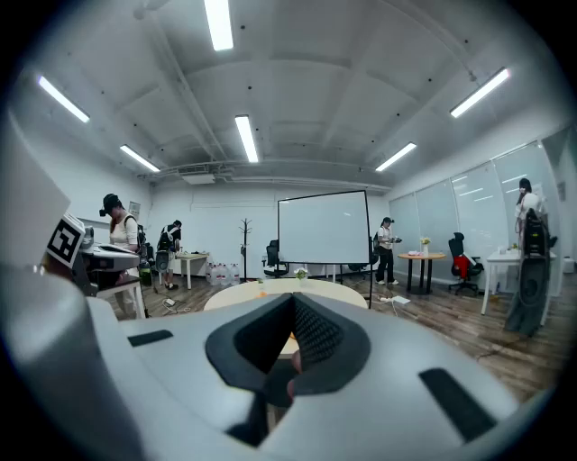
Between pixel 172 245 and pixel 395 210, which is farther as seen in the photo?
pixel 395 210

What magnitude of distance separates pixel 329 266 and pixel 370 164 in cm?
360.3

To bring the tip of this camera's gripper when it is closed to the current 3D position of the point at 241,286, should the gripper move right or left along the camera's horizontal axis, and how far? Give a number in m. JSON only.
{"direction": "left", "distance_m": 0.421}

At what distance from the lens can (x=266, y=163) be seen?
3.743 meters

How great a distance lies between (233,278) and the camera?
10.892 ft

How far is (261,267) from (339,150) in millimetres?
4099

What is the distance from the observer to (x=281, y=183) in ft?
12.426

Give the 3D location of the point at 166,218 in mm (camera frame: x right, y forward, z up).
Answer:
(-4154, 3506, 314)

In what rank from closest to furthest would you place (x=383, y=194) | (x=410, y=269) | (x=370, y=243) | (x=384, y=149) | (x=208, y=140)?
(x=370, y=243), (x=410, y=269), (x=208, y=140), (x=384, y=149), (x=383, y=194)

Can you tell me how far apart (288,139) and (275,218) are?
7.210 ft

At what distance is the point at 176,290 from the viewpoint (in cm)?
231.5

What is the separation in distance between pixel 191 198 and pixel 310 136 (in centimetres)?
400.4

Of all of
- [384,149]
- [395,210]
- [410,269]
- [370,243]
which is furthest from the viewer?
[395,210]

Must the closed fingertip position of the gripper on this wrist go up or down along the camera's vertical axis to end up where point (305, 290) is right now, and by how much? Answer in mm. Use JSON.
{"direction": "down", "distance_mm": 422}

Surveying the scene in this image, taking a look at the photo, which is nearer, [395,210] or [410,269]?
[410,269]

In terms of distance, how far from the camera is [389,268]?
2.867 meters

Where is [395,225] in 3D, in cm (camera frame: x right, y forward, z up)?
(327.3, 375.3, 7.5)

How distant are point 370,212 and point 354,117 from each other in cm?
288.1

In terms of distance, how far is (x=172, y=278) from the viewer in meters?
2.425

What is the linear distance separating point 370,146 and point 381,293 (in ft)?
12.685

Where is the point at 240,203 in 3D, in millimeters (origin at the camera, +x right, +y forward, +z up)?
(-1556, 3837, 710)

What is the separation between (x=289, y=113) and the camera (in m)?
2.388

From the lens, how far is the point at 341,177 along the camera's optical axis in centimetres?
399.5

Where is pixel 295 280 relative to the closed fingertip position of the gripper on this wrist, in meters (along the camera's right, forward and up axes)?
(0.030, 1.157, -0.456)

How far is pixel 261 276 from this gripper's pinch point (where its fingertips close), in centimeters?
378.4

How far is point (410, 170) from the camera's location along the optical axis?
3020 mm

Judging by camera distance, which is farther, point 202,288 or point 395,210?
point 395,210
